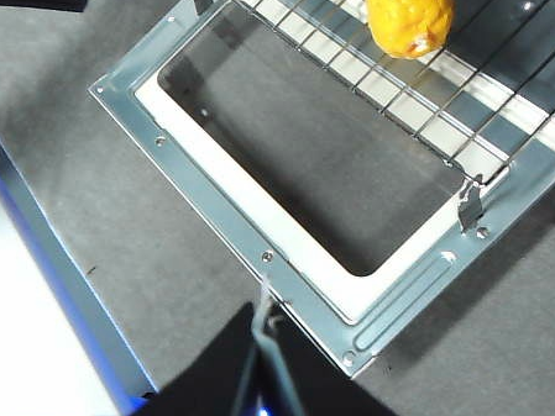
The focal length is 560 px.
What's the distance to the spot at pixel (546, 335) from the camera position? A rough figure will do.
Its depth is about 31 cm.

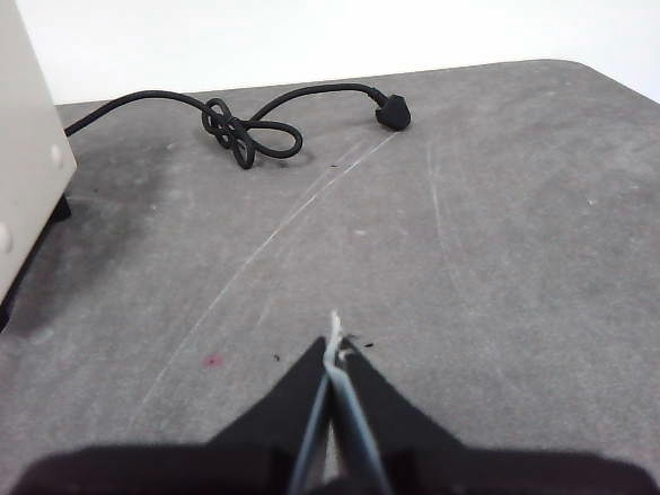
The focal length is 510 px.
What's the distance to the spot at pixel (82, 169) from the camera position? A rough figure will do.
Its depth is about 50 cm.

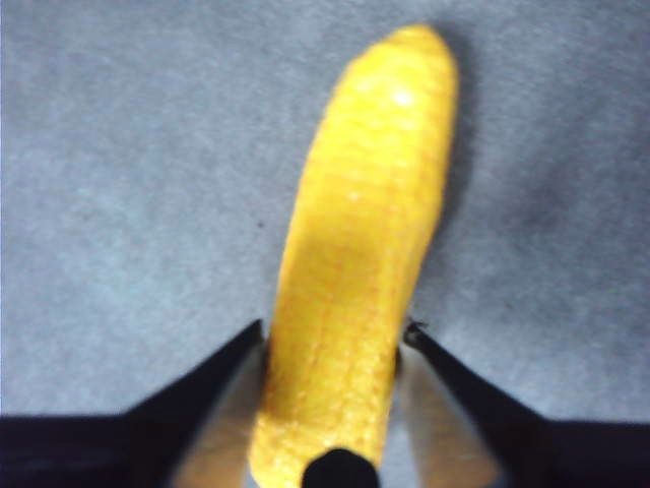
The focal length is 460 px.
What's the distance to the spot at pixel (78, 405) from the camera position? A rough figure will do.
Its depth is about 17 cm.

